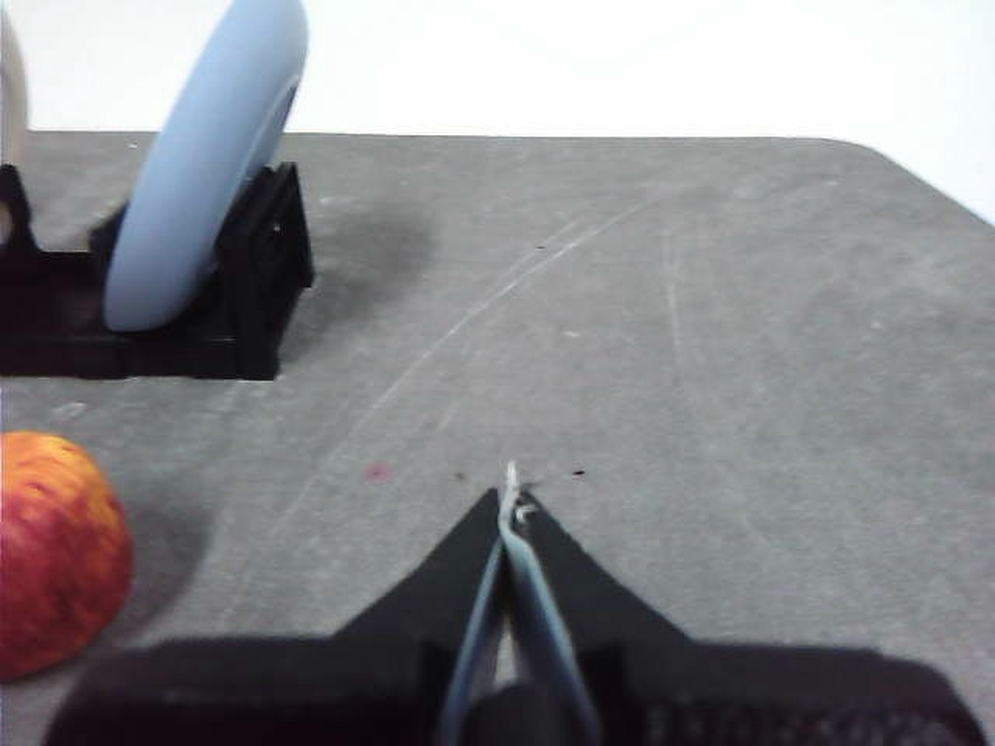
Q1. How far laterally do the gripper fingers have to travel to be aligned with the apple seen at (52, 555)?
A1. About 0.135m to the left, I think.

Q2. Shift the hand to face the blue plate seen at (202, 154): how much over and up or down?
A2. Shift it 0.121m to the left and 0.052m up.

Q3. Find the distance between the apple seen at (52, 555) and the camera.
A3. That's 0.208m.

Q4. i need the depth for the blue plate seen at (202, 154)
A4. The depth is 0.278m.

